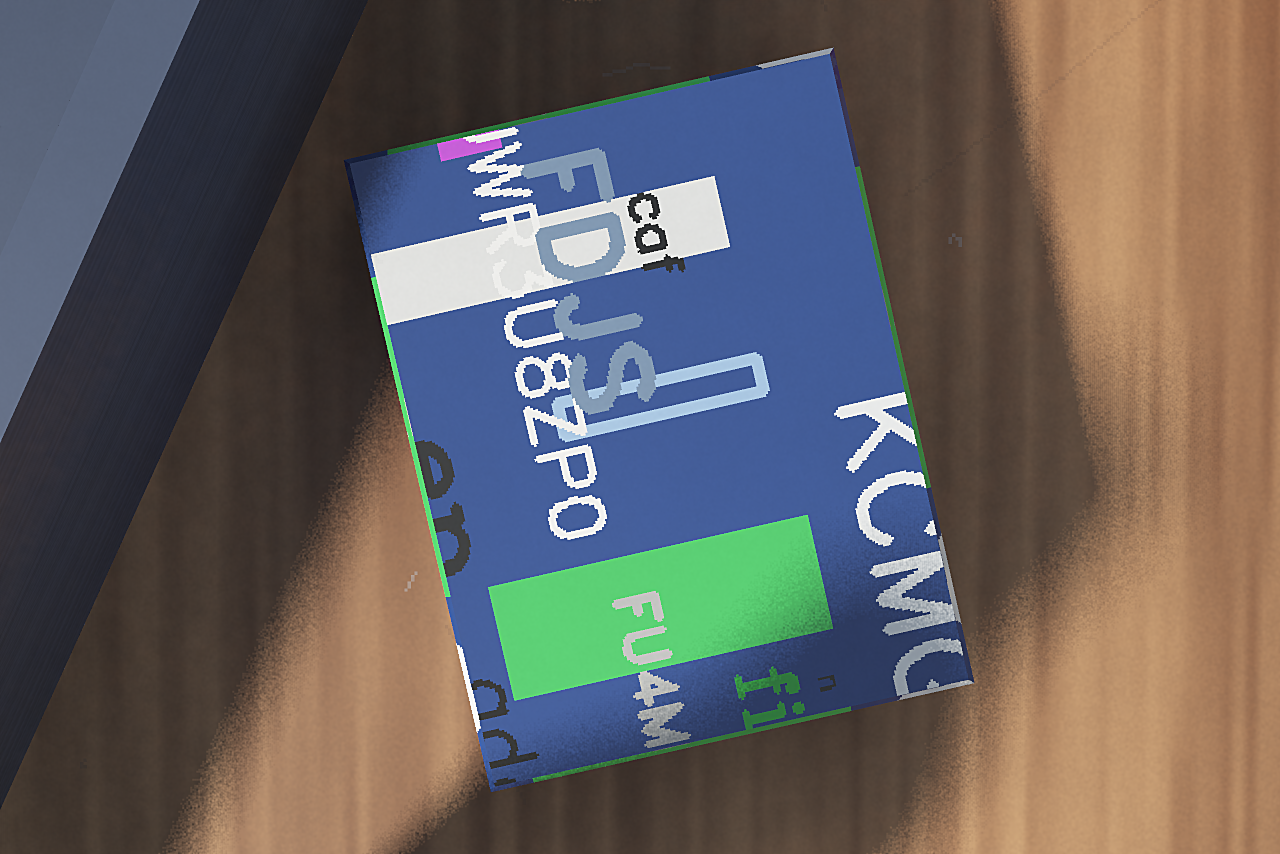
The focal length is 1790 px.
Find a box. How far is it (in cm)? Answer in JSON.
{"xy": [660, 419], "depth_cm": 24.3}
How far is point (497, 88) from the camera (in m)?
0.269
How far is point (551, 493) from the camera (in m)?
0.244
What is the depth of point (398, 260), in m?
0.243
